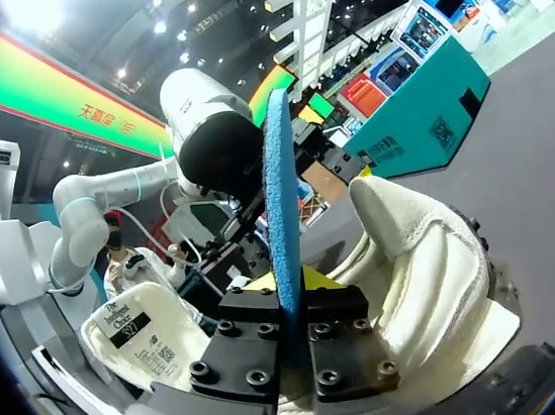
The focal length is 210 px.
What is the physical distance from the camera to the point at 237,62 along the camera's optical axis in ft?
18.98

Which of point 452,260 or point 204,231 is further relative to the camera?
point 204,231

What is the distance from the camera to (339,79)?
7.28 metres

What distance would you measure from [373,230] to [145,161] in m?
7.79

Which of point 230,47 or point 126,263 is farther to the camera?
point 230,47

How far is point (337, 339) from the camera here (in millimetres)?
63

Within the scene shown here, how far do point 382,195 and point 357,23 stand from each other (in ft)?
32.90

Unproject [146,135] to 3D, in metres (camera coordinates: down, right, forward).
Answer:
(-2.078, -4.071, 5.405)

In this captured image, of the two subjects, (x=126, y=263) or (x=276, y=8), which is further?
(x=276, y=8)

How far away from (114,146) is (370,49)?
10.20 metres

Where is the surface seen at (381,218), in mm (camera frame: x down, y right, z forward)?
(6, 47, 89)

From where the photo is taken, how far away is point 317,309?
2.95 inches

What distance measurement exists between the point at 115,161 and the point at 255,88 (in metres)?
5.63

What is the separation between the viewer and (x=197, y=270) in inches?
76.66

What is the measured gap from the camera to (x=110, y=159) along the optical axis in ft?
16.79

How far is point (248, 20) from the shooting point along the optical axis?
4500 mm

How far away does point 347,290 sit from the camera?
0.09 metres
